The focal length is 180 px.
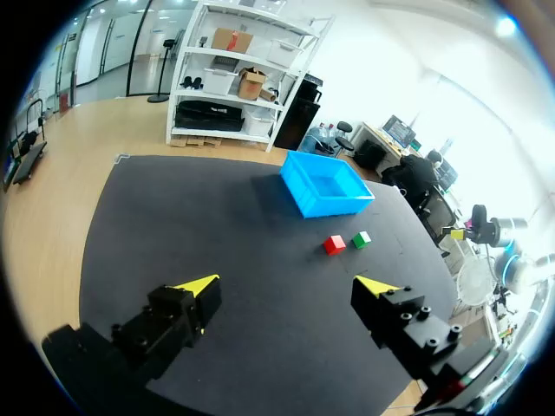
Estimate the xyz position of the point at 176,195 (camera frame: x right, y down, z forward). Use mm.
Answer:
(-213, -33, 310)

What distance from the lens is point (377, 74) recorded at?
187.3 cm

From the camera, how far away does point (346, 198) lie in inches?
15.76

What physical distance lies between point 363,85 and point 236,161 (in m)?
2.592

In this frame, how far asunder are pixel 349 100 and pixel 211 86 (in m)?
1.865

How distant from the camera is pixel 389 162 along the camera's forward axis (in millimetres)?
2719

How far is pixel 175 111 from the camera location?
4.366 feet

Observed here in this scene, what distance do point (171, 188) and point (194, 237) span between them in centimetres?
12.4

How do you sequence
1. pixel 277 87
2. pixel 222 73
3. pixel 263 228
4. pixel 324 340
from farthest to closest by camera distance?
pixel 277 87 → pixel 222 73 → pixel 263 228 → pixel 324 340

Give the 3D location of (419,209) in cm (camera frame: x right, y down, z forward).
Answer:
(138.6, -2.9, 152.8)

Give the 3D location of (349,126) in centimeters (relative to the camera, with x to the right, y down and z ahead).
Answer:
(91.6, -122.7, 228.6)

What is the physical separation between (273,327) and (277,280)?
80 mm

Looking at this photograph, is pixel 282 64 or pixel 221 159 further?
pixel 282 64

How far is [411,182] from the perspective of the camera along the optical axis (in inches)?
64.22

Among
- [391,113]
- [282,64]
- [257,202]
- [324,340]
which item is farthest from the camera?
[391,113]

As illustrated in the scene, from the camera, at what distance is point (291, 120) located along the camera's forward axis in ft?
6.262

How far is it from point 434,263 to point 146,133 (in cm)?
246.4

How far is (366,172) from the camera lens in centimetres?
279.9

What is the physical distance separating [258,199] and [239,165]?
0.124 metres

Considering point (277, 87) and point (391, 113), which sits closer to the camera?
point (277, 87)

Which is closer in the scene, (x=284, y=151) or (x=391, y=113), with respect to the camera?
(x=284, y=151)

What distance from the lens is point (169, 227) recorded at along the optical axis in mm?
264

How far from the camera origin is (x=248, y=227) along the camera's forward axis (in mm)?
335
